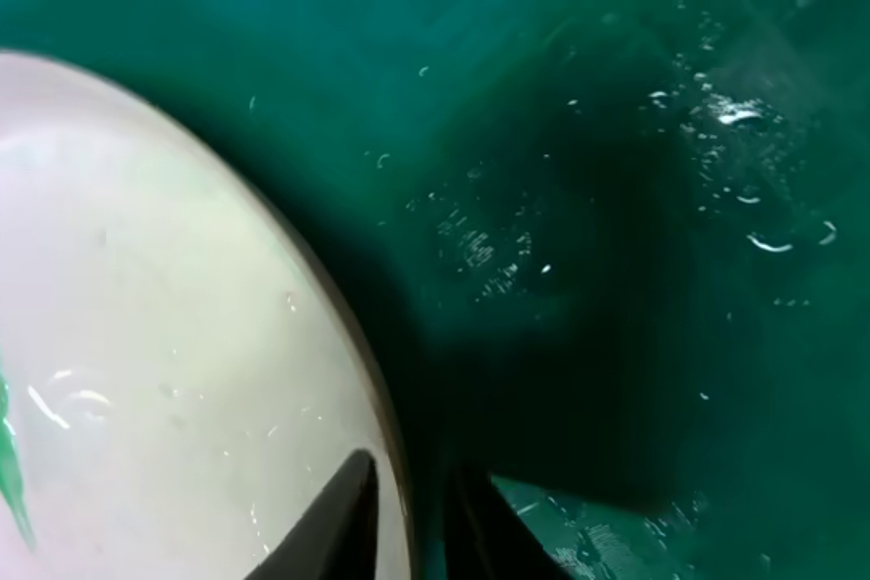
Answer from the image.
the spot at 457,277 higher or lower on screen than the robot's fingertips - higher
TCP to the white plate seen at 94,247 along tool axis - 1.6 inches
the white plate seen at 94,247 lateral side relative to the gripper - left
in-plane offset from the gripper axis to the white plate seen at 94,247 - left 2.8 inches; up 1.2 inches
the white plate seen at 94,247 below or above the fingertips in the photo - above
